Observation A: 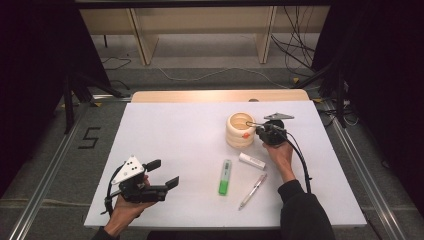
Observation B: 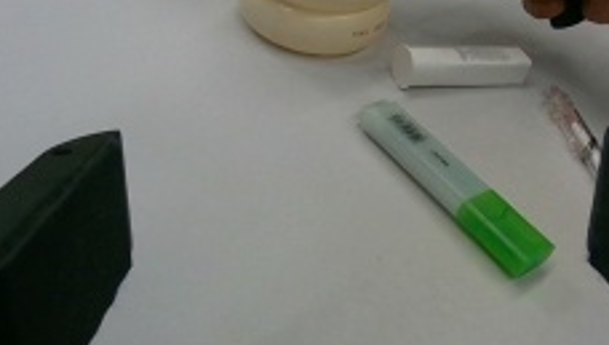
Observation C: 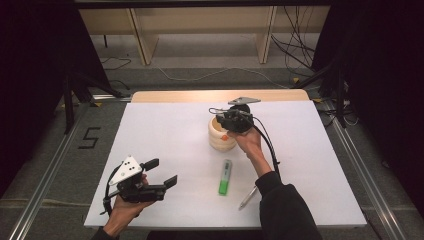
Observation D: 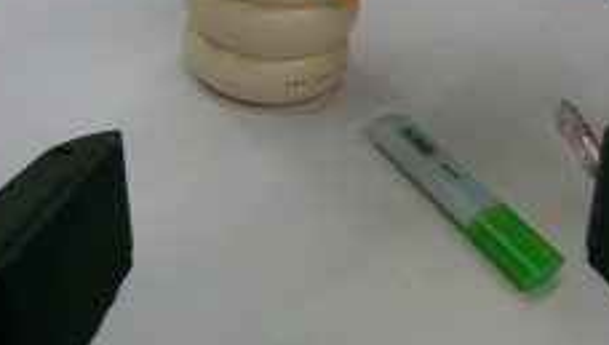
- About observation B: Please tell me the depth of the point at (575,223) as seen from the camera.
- 29.6 centimetres
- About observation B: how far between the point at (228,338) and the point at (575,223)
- 18.5 centimetres
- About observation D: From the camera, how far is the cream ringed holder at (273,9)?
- 29.2 centimetres
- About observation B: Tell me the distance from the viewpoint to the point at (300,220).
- 27.0 centimetres
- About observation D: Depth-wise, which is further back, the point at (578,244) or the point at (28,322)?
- the point at (578,244)
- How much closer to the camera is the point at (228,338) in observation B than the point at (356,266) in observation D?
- 4.0 centimetres
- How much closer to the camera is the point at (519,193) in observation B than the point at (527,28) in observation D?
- 15.9 centimetres
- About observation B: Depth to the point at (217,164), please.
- 28.8 centimetres
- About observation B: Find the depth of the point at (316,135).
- 31.4 centimetres
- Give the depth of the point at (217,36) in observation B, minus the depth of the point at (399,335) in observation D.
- 12.9 centimetres
